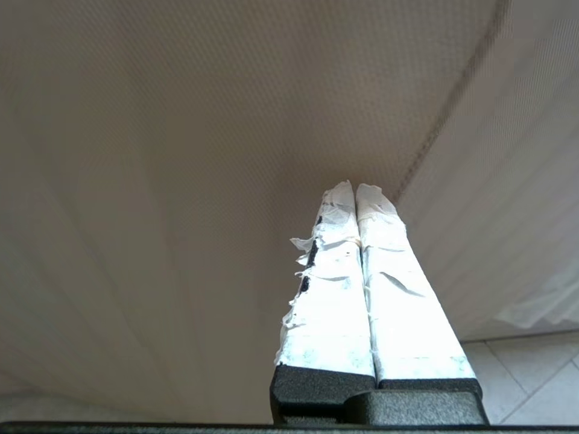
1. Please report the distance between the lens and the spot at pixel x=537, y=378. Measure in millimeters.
That's 920mm.
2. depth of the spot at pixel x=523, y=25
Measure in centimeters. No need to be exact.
21cm.
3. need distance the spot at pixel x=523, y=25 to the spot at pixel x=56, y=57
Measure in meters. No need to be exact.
It comes to 0.25m.
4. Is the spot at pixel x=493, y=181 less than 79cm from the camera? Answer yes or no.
yes
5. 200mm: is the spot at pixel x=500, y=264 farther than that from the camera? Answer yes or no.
yes
